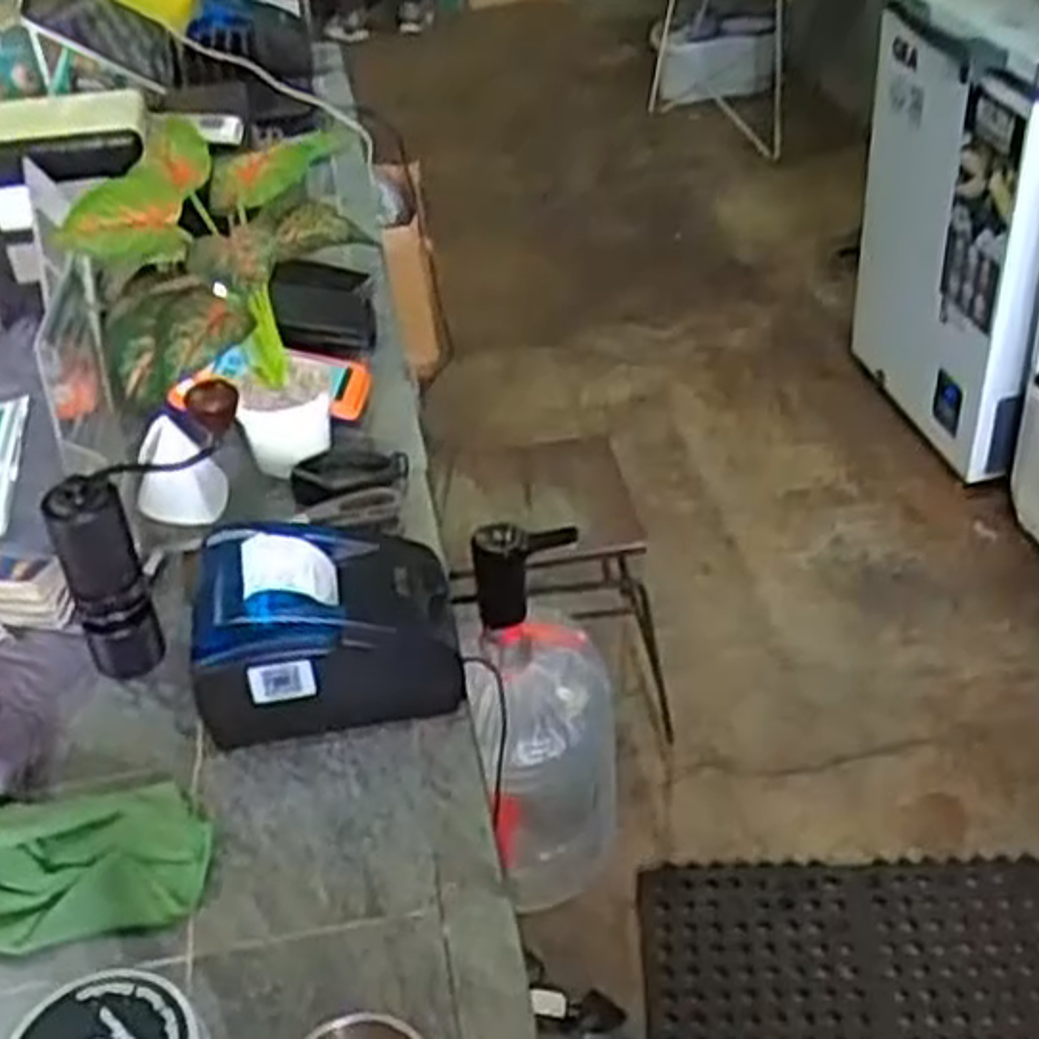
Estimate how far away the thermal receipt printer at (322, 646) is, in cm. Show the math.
Opposite edges: (191, 636), (458, 636)
Real span: about 18.4 cm
Apparent span = 458 - 191 = 267 px
Focal length: about 1260 px
Depth = focal length * real span / apparent span = 1260 * 18.4 / 267 = 86.8 cm
